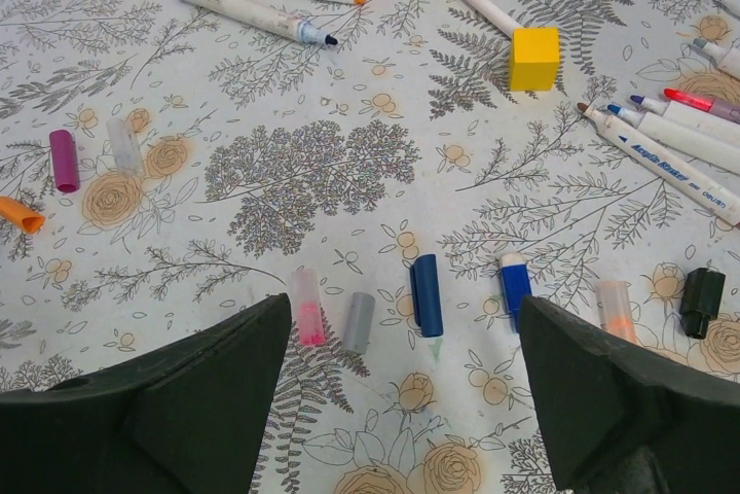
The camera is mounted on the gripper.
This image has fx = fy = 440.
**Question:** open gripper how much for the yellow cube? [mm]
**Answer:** 27

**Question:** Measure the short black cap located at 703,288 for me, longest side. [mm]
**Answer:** 34

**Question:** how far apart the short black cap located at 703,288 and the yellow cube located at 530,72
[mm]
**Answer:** 148

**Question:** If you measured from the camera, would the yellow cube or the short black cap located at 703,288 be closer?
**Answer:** short black cap

